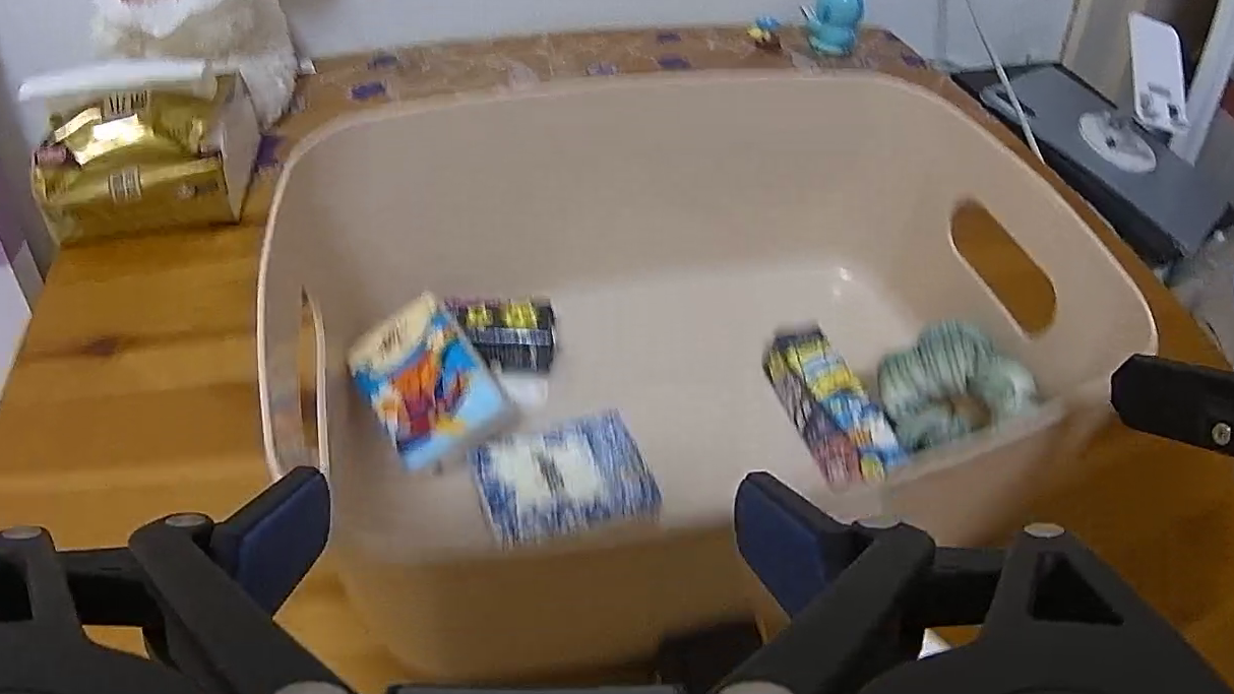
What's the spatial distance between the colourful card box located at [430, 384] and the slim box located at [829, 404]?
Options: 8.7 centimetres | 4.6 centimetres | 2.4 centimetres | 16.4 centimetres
16.4 centimetres
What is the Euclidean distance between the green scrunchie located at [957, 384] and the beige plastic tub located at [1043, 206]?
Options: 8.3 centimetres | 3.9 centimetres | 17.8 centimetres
8.3 centimetres
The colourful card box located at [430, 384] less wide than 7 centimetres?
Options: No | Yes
Yes
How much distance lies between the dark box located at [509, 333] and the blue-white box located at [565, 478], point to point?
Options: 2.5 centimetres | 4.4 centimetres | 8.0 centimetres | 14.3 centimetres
8.0 centimetres
